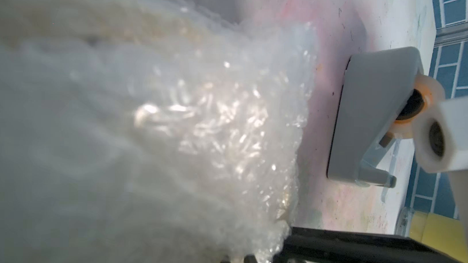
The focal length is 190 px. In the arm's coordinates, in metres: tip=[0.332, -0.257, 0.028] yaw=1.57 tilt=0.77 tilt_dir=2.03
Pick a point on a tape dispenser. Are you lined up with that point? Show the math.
Tape dispenser: pixel (380, 105)
Spot straight below the gripper: (224, 236)
Offset right in the picture ≈ 0.136 m
Offset up in the picture ≈ 0.066 m
Picture right, in the arm's axes = (cos(yaw), sin(yaw)) = (cos(1.57), sin(1.57)) = (0.001, 1.000)
Picture up, in the arm's axes = (-sin(yaw), cos(yaw)) = (-1.000, 0.001)
Move = offset right × picture right + offset up × picture up = 0.136 × (0.001, 1.000) + 0.066 × (-1.000, 0.001) = (-0.066, 0.136) m
Target = tip + move = (0.332, -0.257) + (-0.066, 0.136) = (0.266, -0.121) m
Distance to move = √((-0.066)² + 0.136²) = 0.151 m
Lined up (within 0.02 m)? 0.151 ≥ 0.02, so no
